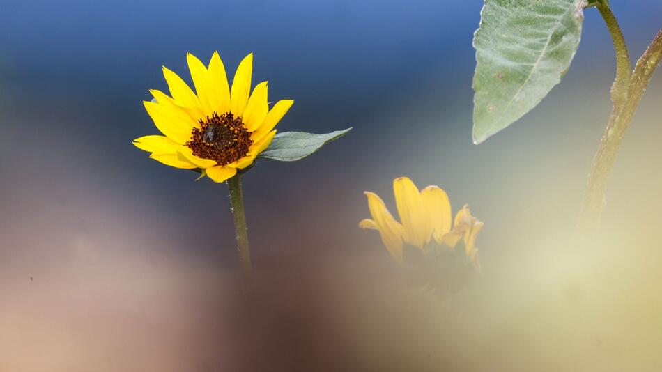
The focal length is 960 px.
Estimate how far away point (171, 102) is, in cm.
43.5
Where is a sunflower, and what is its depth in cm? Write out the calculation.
Position in the image: (211, 120)
Edges: (133, 142), (293, 102)
Span in the image = √((293 - 133)² + (142 - 102)²) = 165 px
Physical span ≈ 7.5 cm
Distance = focal length · physical span / span in the image = 960 · 7.5 / 165 = 43.6 cm
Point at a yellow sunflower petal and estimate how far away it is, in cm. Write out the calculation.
Position in the image: (412, 212)
Edges: (401, 177), (422, 246)
Span in the image = √((422 - 401)² + (246 - 177)²) = 72 px
Physical span ≈ 3.1 cm
Distance = focal length · physical span / span in the image = 960 · 3.1 / 72 = 41.3 cm
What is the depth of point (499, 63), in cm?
36.8
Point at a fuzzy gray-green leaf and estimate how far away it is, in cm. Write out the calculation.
Position in the image: (297, 145)
Edges: (258, 155), (351, 129)
Span in the image = √((351 - 258)² + (155 - 129)²) = 97 px
Physical span ≈ 4.3 cm
Distance = focal length · physical span / span in the image = 960 · 4.3 / 97 = 42.6 cm
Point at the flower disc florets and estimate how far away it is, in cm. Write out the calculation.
Position in the image: (220, 138)
Edges: (186, 143), (250, 138)
Span in the image = √((250 - 186)² + (143 - 138)²) = 64 px
Physical span ≈ 2.9 cm
Distance = focal length · physical span / span in the image = 960 · 2.9 / 64 = 43.5 cm
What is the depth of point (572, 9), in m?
0.386
